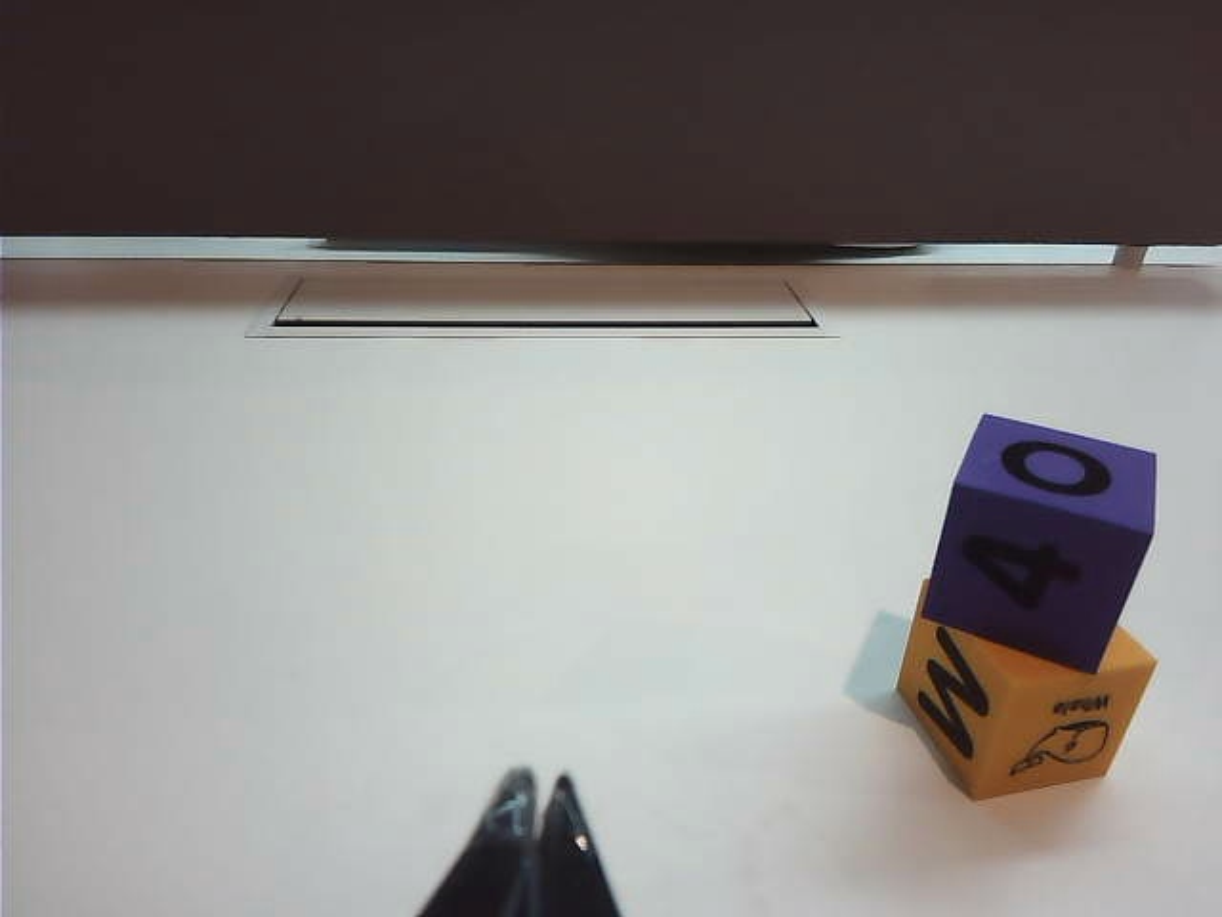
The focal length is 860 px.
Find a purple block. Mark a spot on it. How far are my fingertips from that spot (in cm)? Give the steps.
Where the fingertips would meet: pixel (542, 808), depth ≈ 9.5 cm
Purple block: pixel (1051, 516), depth ≈ 24.1 cm
Ahead = object depth − fingertip depth = 24.1 − 9.5 = 14.6 cm
Right of the fingertips ≈ 12.6 cm
Down from the fingertips ≈ -2.2 cm
Distance = √(ahead² + right² + down²) = √(14.6² + 12.6² + (-2.2)²) = 19.4 cm
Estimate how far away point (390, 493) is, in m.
0.419
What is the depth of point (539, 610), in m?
0.348
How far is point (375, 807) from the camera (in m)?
0.268
